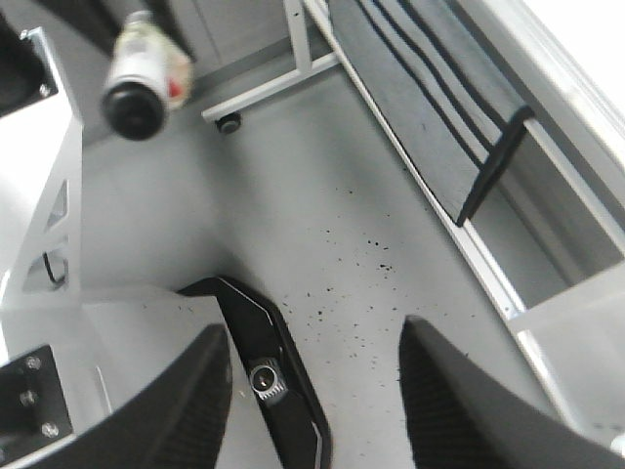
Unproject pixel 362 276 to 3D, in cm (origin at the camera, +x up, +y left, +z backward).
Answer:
(-11.9, -10.6, -109.2)

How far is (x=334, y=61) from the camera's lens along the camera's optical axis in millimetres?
1206

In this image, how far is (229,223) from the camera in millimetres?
1163

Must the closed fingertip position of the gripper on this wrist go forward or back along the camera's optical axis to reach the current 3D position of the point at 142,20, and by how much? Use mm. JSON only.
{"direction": "forward", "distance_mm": 56}

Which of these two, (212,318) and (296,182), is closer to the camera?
(212,318)

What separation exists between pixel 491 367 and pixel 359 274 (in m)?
0.337

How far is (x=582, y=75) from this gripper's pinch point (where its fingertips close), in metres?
0.266

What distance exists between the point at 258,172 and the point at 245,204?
9.1 centimetres

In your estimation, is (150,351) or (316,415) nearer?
(150,351)

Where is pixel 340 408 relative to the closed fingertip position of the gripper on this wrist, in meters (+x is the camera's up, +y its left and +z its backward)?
(-0.354, -0.049, -0.888)

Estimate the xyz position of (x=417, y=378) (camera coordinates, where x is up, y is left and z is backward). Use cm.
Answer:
(-3.2, -2.1, -10.0)

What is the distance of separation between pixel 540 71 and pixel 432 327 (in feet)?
0.860

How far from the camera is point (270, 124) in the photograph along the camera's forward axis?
124.2cm

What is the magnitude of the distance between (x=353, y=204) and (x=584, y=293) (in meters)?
0.729

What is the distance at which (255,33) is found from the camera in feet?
3.700

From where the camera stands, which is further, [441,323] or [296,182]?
[296,182]

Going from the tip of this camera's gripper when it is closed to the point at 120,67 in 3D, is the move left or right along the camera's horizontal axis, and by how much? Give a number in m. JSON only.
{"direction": "left", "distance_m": 0.053}

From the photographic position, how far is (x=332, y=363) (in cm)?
103.6

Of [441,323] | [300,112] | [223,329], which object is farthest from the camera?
[300,112]

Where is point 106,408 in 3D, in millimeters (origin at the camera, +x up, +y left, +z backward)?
(-200, 227, -523)

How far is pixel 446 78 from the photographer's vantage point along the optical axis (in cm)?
49.4

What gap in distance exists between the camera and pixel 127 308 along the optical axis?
65.8 centimetres

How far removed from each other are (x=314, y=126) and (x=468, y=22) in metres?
0.812

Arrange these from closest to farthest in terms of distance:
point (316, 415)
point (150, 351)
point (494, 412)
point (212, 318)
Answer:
point (494, 412) < point (150, 351) < point (212, 318) < point (316, 415)

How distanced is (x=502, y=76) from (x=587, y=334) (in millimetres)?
274

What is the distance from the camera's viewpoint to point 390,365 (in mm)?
1024

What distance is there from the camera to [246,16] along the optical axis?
1070 millimetres
